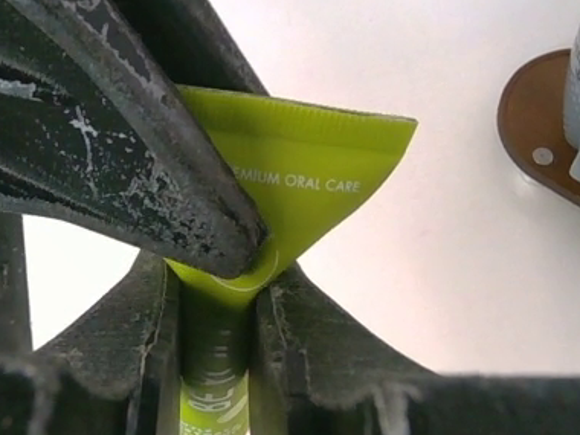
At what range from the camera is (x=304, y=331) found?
87 millimetres

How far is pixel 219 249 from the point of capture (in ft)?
0.310

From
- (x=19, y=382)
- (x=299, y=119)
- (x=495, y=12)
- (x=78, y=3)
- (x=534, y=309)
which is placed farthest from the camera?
(x=495, y=12)

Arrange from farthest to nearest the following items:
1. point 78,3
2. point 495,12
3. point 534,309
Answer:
1. point 495,12
2. point 534,309
3. point 78,3

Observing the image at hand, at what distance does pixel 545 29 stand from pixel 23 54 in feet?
1.483

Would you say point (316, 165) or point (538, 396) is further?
point (316, 165)

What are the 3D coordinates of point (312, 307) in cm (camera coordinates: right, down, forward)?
(0.3, 1.3, 9.5)

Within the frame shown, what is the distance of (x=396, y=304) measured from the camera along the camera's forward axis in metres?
0.398

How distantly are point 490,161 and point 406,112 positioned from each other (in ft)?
0.207

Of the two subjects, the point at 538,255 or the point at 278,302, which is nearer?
the point at 278,302

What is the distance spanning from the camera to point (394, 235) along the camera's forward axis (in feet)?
1.362

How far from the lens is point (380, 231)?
41.7cm

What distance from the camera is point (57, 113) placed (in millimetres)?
83

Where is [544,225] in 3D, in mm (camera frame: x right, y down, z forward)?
(149, 4, 407)

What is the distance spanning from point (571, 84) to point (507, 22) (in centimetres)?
13.4

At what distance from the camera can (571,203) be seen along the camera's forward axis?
41.0cm

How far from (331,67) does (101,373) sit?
16.65 inches

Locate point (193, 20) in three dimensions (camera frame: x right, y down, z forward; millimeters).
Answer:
(-13, -26, 85)

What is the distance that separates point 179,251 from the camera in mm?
95

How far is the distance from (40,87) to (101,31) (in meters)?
0.013

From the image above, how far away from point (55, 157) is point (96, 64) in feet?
0.068

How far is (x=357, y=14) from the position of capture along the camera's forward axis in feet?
1.598

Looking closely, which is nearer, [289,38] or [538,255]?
[538,255]
